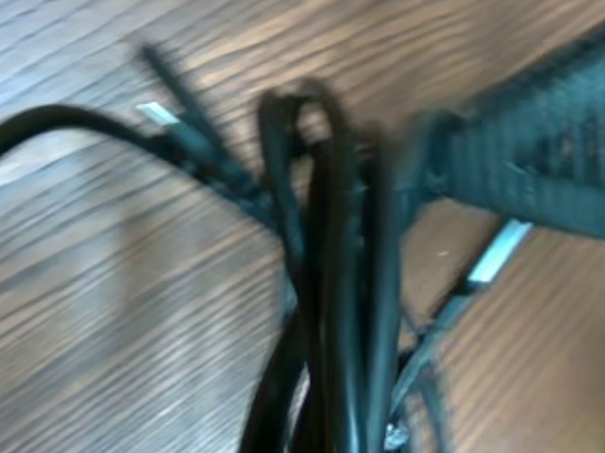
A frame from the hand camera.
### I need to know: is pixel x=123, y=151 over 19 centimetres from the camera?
Yes.

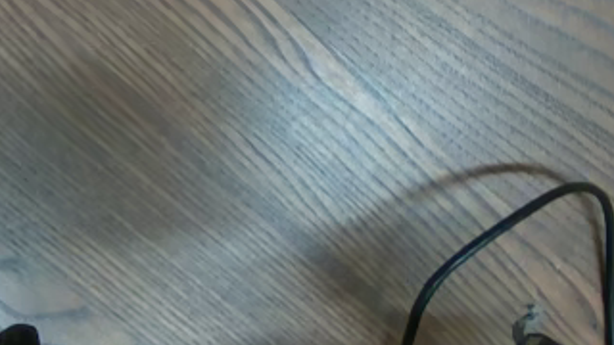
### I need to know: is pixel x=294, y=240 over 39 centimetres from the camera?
No.

